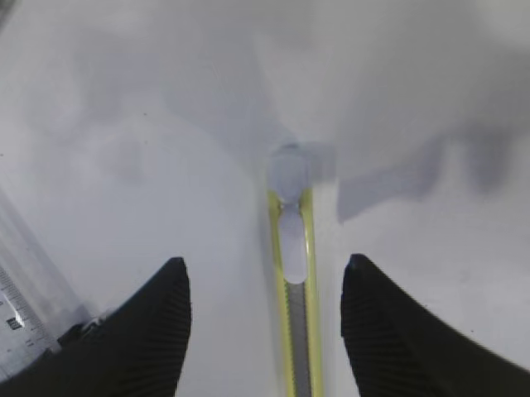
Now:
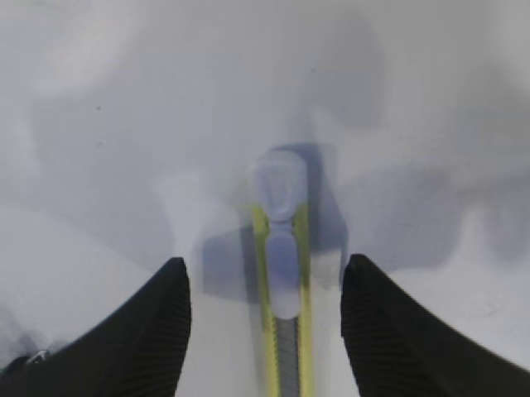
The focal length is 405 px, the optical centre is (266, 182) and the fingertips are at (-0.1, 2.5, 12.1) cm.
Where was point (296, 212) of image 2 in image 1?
[302, 196]
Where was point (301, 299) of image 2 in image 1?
[307, 268]
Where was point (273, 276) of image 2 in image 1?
[285, 248]
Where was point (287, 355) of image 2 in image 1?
[297, 317]
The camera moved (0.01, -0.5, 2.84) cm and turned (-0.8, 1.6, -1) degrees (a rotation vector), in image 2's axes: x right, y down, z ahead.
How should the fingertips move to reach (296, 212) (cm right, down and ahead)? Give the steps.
In image 1: (302, 196)
Lens distortion: small
With the camera's turn undone = (302, 196) rotated by (0.8, -1.6, 1) degrees = (290, 191)
Parallax in y = 191 - 212 = -21 px
Pixels from centre = 191 - 182 = 9 px
Depth = (focal length * move down - pixels from centre * move ahead) / parallax = (405 * (-0.5) - 9 * 2.84) / (-21) = (-202.5 - 25.56) / (-21) = -228.06 / (-21) = 10.9 cm
Right of the camera = (x - centre x) * depth / focal length = (296 - 266) * 10.9 / 405 = 0.8 cm
Down from the camera = (y - centre y) * depth / focal length = (212 - 182) * 10.9 / 405 = 0.8 cm
Offset = (right, down, depth) - fingertips = (0.8, 0.8, 10.9) - (-0.1, 2.5, 12.1) = (0.9, -1.7, -1.2) cm
Would the fingertips close on that exact spot? no
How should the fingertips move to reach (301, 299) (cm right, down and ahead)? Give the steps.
In image 1: (307, 268)
Lens distortion: small
With the camera's turn undone = (307, 268) rotated by (0.8, -1.6, 1) degrees = (294, 263)
Parallax in y = 263 - 299 = -36 px
Pixels from centre = 263 - 182 = 81 px
Depth = (focal length * move down - pixels from centre * move ahead) / parallax = (405 * (-0.5) - 81 * 2.84) / (-36) = (-202.5 - 230.04) / (-36) = -432.54 / (-36) = 12.0 cm
Right of the camera = (x - centre x) * depth / focal length = (301 - 266) * 12.0 / 405 = 1.0 cm
Down from the camera = (y - centre y) * depth / focal length = (299 - 182) * 12.0 / 405 = 3.5 cm
Offset = (right, down, depth) - fingertips = (1.0, 3.5, 12.0) - (-0.1, 2.5, 12.1) = (1.1, 1.0, -0.1) cm
Would the fingertips close on that exact spot? yes
